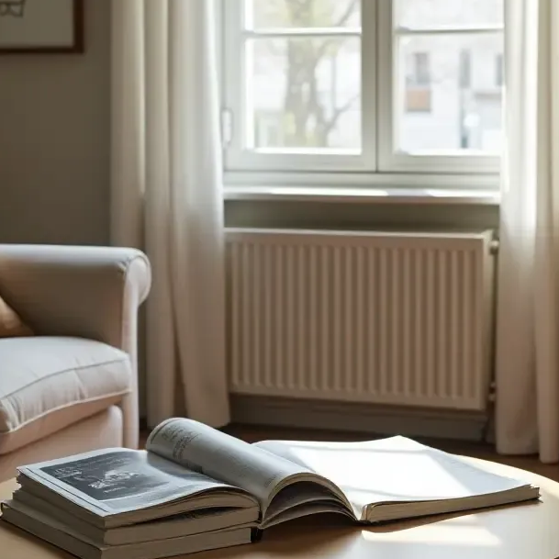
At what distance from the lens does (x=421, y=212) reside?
163 inches

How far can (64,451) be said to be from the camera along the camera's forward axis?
312cm

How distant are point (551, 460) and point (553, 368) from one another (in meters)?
0.26

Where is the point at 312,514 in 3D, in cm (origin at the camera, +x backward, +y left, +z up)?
(-196, -5, -33)

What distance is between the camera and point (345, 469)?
2132 millimetres

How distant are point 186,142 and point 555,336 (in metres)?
1.24

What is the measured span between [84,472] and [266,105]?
99.1 inches

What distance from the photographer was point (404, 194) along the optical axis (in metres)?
4.08

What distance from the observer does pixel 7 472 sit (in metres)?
2.87

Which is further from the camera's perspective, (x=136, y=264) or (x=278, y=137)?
(x=278, y=137)

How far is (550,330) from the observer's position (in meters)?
3.87

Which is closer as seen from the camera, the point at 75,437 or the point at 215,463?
the point at 215,463

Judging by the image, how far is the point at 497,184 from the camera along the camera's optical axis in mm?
4096

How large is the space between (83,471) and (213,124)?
88.2 inches

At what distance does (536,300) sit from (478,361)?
254 mm

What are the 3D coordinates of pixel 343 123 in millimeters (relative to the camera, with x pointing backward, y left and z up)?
(-4304, -200, 485)

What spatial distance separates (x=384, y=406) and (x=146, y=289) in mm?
1031

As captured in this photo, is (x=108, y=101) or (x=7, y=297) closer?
(x=7, y=297)

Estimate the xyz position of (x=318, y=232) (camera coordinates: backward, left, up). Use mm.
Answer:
(-4088, -114, 138)

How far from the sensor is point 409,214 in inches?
164

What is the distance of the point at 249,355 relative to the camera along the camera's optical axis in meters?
4.25

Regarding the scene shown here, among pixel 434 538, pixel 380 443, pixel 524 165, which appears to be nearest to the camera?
pixel 434 538

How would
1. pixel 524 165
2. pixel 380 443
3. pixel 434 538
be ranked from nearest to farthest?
pixel 434 538, pixel 380 443, pixel 524 165
